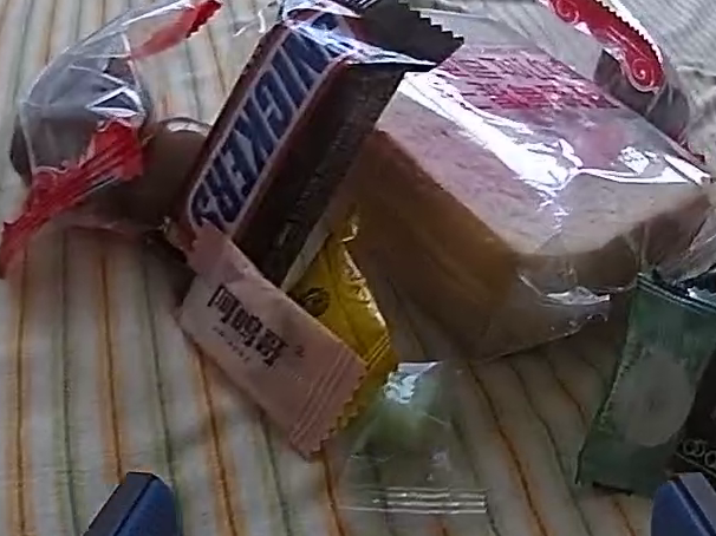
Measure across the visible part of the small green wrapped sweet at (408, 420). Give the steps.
True size: about 2.8 cm
Opposite edges: (408, 363), (408, 515)
Apparent size = 515 - 363 = 152 px
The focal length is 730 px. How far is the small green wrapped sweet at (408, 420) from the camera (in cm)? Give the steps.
Depth = focal length * true size / apparent size = 730 * 2.8 / 152 = 13.4 cm
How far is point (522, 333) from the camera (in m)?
0.14
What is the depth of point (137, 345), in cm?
14.0
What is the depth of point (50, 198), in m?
0.13
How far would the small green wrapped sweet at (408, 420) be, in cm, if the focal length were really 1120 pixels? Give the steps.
Depth = focal length * true size / apparent size = 1120 * 2.8 / 152 = 20.6 cm
